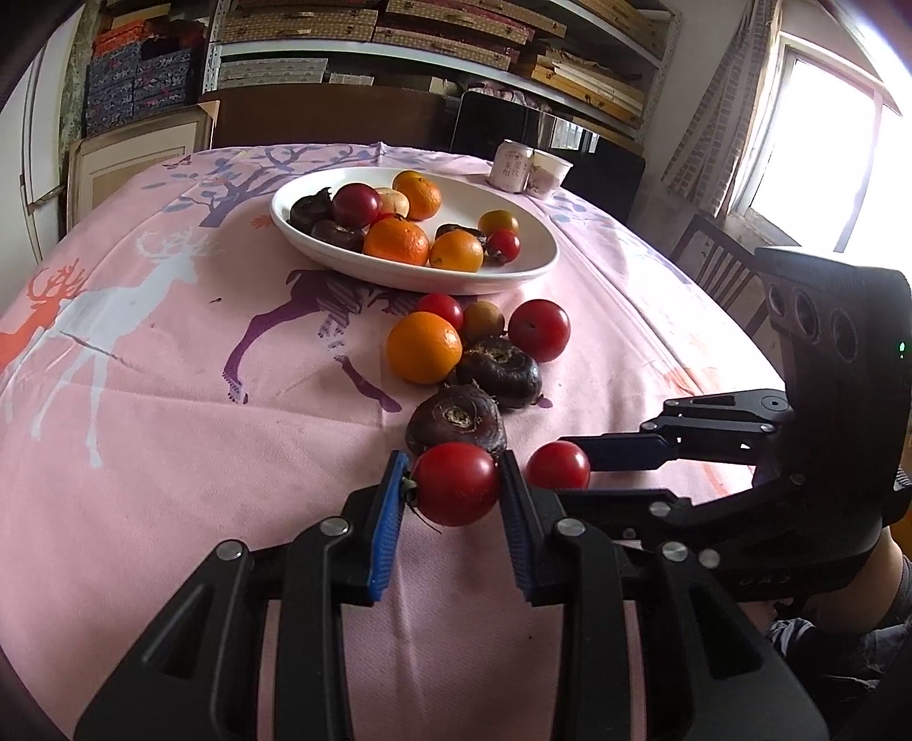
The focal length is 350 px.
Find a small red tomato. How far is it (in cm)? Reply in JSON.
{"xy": [457, 479], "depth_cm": 10.5}
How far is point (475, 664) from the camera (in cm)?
8.9
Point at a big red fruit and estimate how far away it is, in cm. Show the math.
Location: (540, 325)
Edges: (516, 310), (566, 346)
Size in pixels = sqrt((566 - 516)^2 + (346 - 310)^2) = 62 px
Real size ≈ 3.7 cm
Distance from the camera = focal length * real size / size in pixels = 350 * 3.7 / 62 = 20.9 cm
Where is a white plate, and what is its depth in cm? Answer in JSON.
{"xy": [467, 202], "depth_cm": 36.9}
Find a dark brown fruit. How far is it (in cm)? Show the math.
Location: (457, 412)
Edges: (409, 421), (502, 418)
Size in pixels = sqrt((502 - 409)^2 + (421 - 418)^2) = 93 px
Real size ≈ 4.0 cm
Distance from the camera = focal length * real size / size in pixels = 350 * 4.0 / 93 = 15.1 cm
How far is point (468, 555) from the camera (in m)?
0.12
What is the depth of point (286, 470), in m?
0.13
